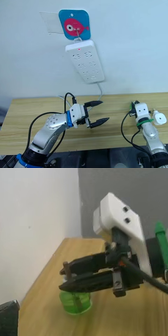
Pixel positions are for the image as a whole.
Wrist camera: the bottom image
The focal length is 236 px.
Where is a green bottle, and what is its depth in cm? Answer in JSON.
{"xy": [75, 302], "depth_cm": 32.4}
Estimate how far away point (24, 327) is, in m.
0.316
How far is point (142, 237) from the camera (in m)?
0.236
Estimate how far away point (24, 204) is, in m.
0.388
